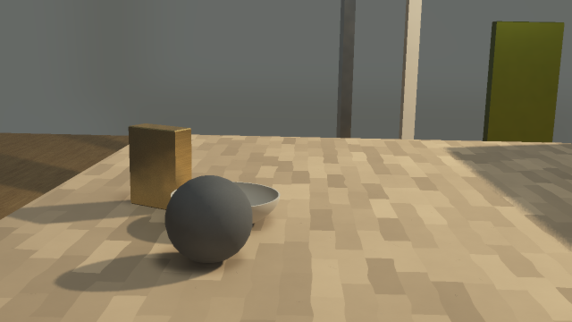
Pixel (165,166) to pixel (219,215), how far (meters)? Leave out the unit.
0.155

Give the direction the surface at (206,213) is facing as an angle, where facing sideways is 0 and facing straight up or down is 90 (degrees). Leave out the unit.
25

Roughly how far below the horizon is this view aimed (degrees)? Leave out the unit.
11

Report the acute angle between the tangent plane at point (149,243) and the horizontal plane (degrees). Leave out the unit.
0

